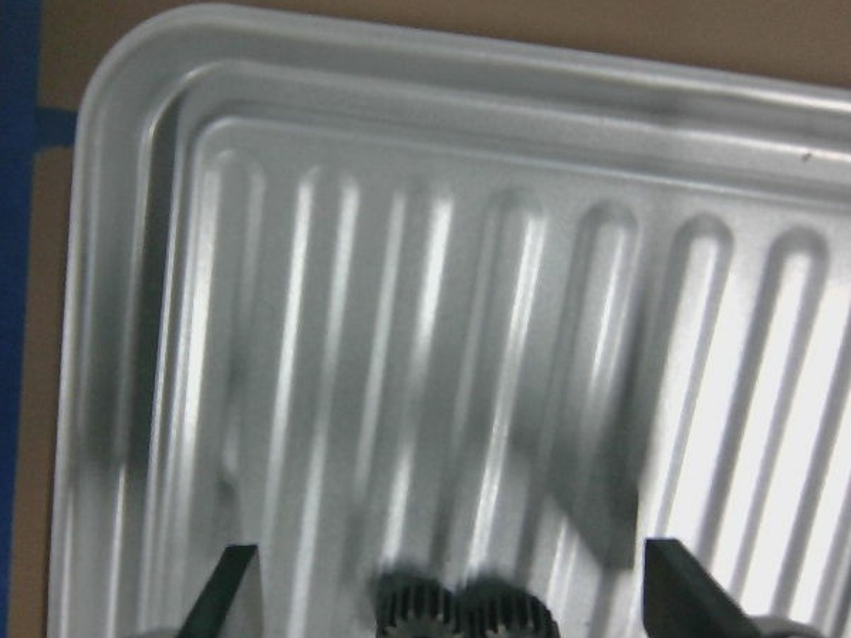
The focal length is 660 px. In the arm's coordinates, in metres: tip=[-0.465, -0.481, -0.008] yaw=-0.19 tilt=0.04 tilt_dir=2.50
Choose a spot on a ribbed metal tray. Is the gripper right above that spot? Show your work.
Ribbed metal tray: at (458, 307)
Going straight down, the gripper lands at: (447, 559)
Offset right in the image ≈ 0.002 m
Offset up in the image ≈ 0.062 m
Image right, in the arm's axes = (cos(yaw), sin(yaw)) = (cos(-0.19), sin(-0.19)) = (0.982, -0.189)
Image up, in the arm's axes = (-sin(yaw), cos(yaw)) = (0.189, 0.982)
Move = offset right * image right + offset up * image up = 0.002 * (0.982, -0.189) + 0.062 * (0.189, 0.982) = (0.014, 0.061) m
Goal = tip + move = (-0.465, -0.481) + (0.014, 0.061) = (-0.451, -0.420) m
Length of the move = sqrt(0.014^2 + 0.061^2) = 0.063 m
Lined up (within 0.02 m)? 0.063 >= 0.02, so no
